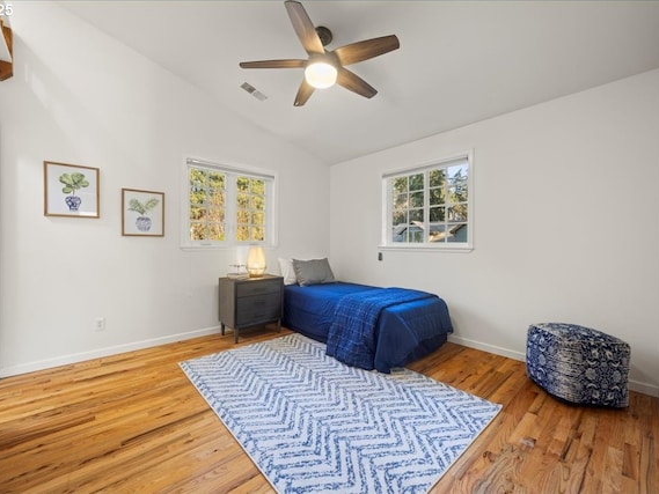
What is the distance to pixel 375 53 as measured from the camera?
84.9 inches

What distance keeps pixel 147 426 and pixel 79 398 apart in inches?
30.0

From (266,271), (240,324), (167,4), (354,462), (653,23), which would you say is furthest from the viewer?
(266,271)

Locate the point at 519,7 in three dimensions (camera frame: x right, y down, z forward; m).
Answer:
(1.31, -1.65, 2.06)

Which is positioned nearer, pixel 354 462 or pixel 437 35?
pixel 354 462

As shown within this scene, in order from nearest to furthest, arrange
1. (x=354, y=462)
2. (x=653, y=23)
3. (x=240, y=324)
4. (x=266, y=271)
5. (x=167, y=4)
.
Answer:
(x=354, y=462) < (x=653, y=23) < (x=167, y=4) < (x=240, y=324) < (x=266, y=271)

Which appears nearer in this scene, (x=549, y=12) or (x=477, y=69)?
(x=549, y=12)

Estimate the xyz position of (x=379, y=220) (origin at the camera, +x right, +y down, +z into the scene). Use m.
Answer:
(0.71, -0.38, 4.26)

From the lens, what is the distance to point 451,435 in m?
1.82

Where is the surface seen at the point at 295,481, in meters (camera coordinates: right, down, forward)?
(-0.16, 1.14, 1.46)

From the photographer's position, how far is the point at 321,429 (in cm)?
187

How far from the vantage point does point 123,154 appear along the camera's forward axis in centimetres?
308

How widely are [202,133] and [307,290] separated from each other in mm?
2293

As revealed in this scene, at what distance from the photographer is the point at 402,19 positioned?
2.30m

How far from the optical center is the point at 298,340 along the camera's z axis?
11.6ft

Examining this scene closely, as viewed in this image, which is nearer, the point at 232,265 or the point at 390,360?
the point at 390,360

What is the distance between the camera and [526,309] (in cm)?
290

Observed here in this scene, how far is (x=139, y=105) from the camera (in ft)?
10.4

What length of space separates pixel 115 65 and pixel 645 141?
477 cm

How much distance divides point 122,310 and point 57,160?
5.00 feet

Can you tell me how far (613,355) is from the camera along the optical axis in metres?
2.06

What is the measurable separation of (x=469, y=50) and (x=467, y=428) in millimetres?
2808

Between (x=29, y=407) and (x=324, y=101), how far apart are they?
12.1 feet
